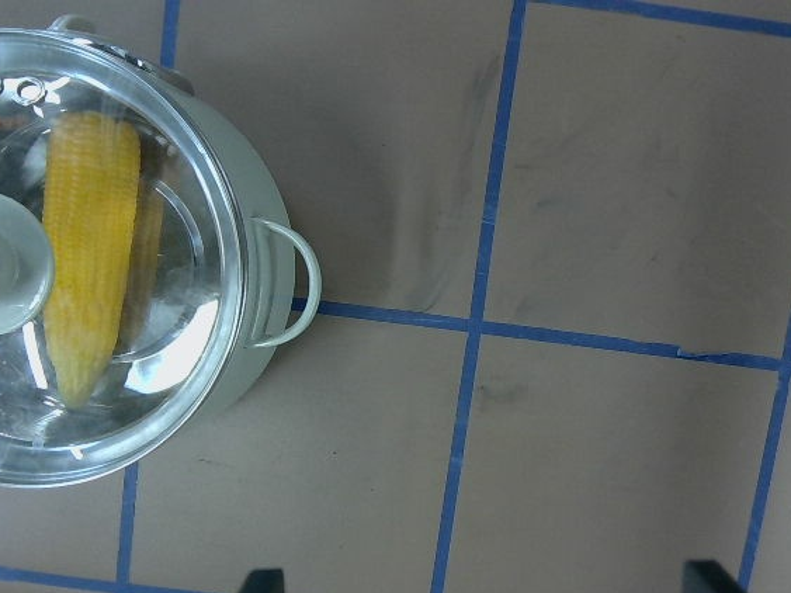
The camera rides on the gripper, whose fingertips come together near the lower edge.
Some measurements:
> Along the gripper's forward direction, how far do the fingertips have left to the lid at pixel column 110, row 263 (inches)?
9.0 inches
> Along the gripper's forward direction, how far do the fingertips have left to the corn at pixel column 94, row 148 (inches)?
9.0 inches
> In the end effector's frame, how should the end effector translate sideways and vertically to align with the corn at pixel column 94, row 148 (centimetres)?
20.6 centimetres left / 14.7 centimetres up
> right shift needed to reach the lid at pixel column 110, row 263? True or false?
False
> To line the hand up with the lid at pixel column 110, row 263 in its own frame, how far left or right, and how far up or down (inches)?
7.9 inches left / 3.2 inches up
